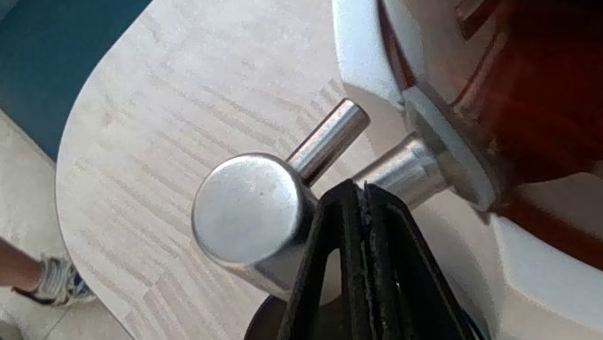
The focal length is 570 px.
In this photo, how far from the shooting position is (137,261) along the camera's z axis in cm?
42.6

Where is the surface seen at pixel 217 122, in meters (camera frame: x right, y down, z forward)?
(-0.066, -0.036, 0.452)

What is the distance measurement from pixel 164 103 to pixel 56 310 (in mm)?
1018

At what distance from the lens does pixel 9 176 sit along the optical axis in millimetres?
1529

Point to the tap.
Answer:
[256,217]

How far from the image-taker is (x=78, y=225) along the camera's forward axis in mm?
455

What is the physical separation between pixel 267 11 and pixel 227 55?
0.159 ft

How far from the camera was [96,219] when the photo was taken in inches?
17.78

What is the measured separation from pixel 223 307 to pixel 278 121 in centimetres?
14.4

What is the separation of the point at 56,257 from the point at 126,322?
1052mm

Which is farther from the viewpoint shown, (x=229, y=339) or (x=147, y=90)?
(x=147, y=90)

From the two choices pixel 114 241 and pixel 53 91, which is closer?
pixel 114 241

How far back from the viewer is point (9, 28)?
1069mm

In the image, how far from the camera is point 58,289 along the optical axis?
48.61 inches

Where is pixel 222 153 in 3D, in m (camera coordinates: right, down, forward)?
(-0.061, -0.012, 0.440)

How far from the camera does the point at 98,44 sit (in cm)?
97.8

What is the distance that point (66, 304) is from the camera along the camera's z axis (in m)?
1.269
